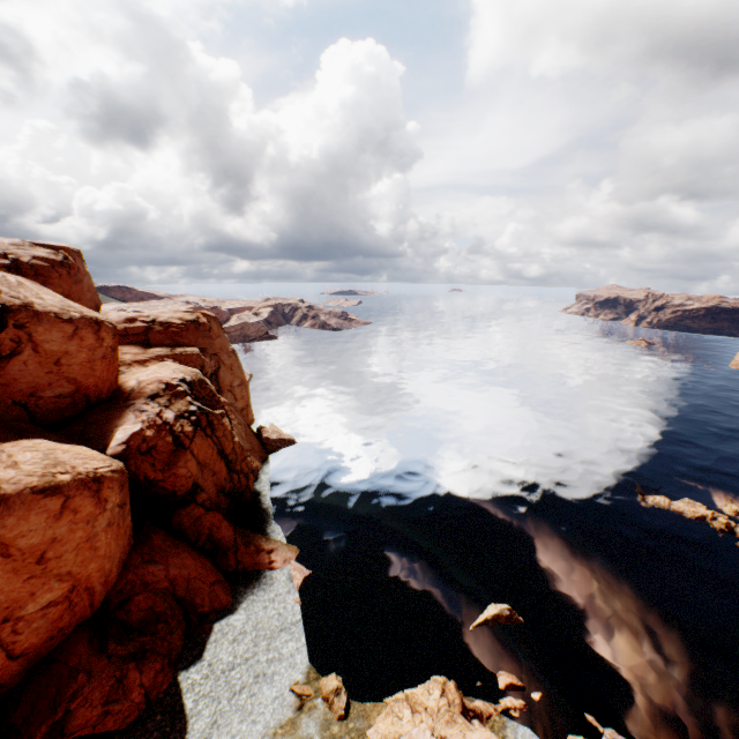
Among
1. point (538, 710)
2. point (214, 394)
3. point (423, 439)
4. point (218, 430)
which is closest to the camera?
point (538, 710)

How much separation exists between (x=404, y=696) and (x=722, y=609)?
27.6m

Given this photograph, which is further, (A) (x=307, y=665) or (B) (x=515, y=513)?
(B) (x=515, y=513)

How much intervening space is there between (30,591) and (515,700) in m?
29.4

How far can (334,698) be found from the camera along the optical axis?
23.1 m

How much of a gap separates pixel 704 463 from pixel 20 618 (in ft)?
240

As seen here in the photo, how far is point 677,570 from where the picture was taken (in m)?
33.6

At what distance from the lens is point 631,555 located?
3528 cm

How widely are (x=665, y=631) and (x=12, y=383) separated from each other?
52837mm

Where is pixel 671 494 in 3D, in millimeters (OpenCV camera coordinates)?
(36544, 15162, 44719)

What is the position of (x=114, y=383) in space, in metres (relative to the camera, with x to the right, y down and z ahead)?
(-24.46, 1.39, 35.50)

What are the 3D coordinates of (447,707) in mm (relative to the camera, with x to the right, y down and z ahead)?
(4304, 18653, 20406)

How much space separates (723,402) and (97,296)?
109307mm

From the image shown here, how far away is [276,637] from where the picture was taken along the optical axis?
87.8 ft

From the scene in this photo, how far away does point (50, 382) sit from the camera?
29781 mm

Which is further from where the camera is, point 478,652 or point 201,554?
point 201,554

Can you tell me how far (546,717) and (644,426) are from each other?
184ft

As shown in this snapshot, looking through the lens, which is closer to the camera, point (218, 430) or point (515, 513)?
point (218, 430)

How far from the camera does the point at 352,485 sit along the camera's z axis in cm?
4619

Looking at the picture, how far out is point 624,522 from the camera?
131ft

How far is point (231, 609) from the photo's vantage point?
1094 inches

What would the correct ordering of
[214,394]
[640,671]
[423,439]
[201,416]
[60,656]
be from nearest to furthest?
[60,656] → [640,671] → [201,416] → [214,394] → [423,439]

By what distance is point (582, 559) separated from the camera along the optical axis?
34812 millimetres
